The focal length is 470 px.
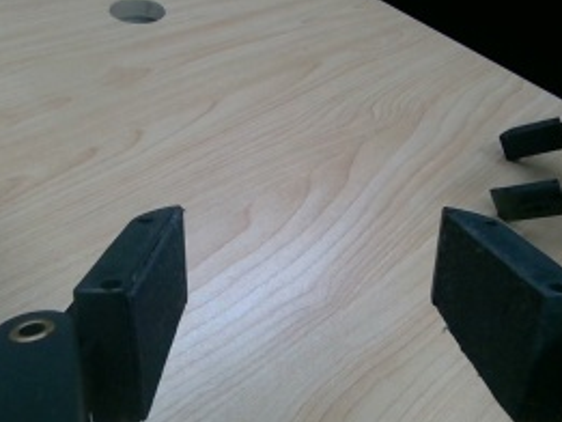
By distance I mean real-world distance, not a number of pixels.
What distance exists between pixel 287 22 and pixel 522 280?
42.6 cm

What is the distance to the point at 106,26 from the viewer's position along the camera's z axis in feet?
1.301

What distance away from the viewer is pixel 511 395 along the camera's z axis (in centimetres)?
7.7

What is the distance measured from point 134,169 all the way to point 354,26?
0.289m

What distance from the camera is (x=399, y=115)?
1.233ft

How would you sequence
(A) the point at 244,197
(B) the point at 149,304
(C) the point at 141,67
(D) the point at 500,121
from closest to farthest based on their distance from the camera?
(B) the point at 149,304
(A) the point at 244,197
(C) the point at 141,67
(D) the point at 500,121

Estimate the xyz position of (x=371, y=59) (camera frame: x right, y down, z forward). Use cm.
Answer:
(8.2, -13.8, 42.9)

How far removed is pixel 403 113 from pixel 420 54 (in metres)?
0.107

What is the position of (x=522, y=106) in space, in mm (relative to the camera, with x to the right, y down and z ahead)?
(213, -92, 418)

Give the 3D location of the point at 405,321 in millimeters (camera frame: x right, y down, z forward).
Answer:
(66, 58, 248)

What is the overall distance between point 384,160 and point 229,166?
11.1 centimetres

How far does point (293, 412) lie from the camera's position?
206mm

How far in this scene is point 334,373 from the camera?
0.727ft

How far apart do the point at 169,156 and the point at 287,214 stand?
0.087 meters

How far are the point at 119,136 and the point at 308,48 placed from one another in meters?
0.203

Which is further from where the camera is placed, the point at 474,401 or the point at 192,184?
the point at 192,184

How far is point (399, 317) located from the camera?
24.8cm

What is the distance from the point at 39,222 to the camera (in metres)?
0.251

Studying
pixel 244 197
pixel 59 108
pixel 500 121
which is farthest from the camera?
pixel 500 121

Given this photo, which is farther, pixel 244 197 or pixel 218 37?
pixel 218 37

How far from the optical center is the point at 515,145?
34.5 centimetres

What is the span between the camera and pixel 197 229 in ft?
0.872

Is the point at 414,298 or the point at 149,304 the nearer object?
the point at 149,304
